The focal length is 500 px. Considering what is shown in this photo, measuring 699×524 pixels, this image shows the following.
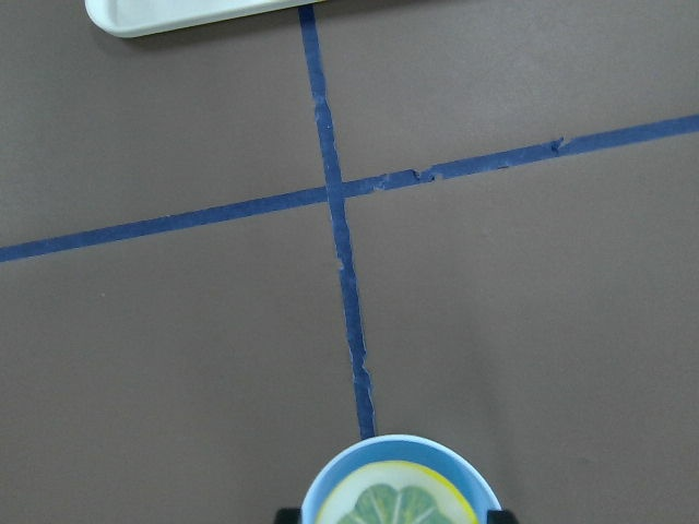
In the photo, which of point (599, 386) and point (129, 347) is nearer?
point (599, 386)

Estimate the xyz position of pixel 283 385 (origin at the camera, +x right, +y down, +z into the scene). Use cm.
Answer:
(-3.8, 7.0, 28.3)

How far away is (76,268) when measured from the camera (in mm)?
316

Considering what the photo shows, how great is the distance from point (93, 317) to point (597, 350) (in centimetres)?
29.0

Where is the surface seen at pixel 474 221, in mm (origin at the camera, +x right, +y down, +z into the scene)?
(70, -22, 286)

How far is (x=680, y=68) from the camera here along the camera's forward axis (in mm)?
286

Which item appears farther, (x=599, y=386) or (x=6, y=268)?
(x=6, y=268)

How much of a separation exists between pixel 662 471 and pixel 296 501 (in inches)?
7.31

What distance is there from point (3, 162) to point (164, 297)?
0.510 ft

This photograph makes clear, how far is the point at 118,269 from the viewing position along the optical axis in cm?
31.2

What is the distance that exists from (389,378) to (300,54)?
21.0 cm

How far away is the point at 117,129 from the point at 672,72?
341 millimetres

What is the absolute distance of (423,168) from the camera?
29.7cm

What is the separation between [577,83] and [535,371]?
0.17 metres

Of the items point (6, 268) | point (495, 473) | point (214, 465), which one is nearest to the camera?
point (495, 473)

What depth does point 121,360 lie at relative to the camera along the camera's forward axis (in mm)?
300

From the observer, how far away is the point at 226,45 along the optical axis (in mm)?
333

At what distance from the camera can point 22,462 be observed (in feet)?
0.97

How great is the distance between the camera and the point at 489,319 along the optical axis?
274mm

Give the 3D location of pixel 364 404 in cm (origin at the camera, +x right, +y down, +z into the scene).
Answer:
(0.7, 7.8, 27.5)

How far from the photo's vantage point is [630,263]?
269 mm

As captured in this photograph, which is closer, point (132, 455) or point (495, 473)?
point (495, 473)

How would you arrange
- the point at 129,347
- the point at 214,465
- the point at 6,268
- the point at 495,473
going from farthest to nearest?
1. the point at 6,268
2. the point at 129,347
3. the point at 214,465
4. the point at 495,473
